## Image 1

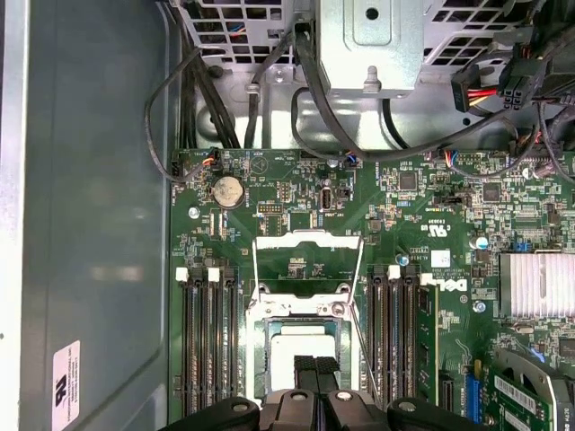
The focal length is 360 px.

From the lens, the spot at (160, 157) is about 23.0 centimeters away.
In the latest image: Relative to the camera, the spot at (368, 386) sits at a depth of 23.9 centimeters.
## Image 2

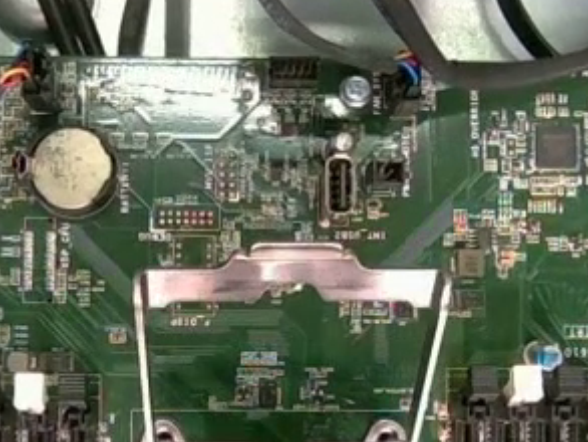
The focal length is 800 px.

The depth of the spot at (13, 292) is 19.4 centimeters.
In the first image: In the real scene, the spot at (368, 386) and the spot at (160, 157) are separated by 20.6 centimeters, point to point.
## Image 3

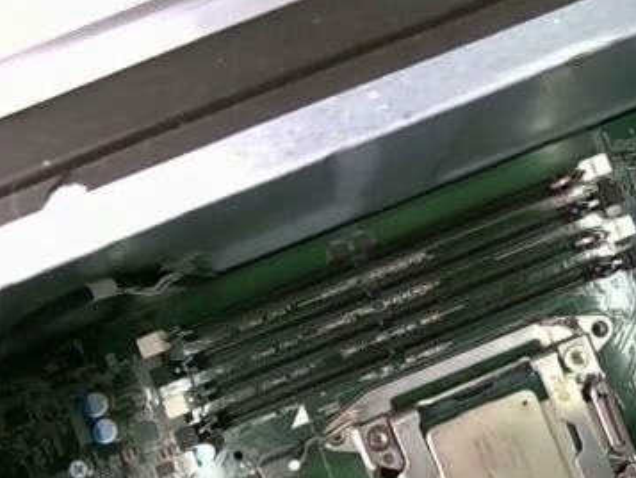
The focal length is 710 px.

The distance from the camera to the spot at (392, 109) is 8.6 centimeters.
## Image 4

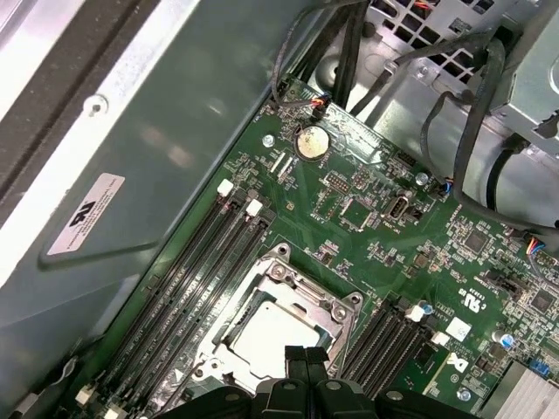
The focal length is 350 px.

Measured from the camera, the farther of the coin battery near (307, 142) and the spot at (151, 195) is the coin battery near (307, 142).
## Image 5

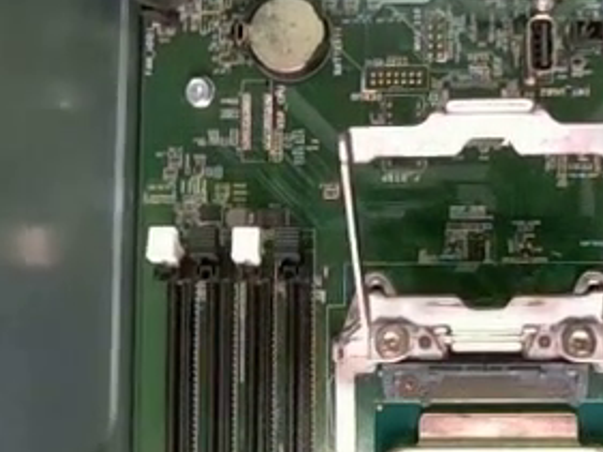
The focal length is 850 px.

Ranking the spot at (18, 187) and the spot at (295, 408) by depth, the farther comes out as the spot at (295, 408).
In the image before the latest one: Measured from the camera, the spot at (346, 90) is 23.0 centimeters away.
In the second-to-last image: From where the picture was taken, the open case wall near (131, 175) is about 12.1 centimeters away.
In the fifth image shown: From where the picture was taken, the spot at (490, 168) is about 21.5 centimeters away.
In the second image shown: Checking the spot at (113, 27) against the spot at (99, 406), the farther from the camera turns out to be the spot at (113, 27).
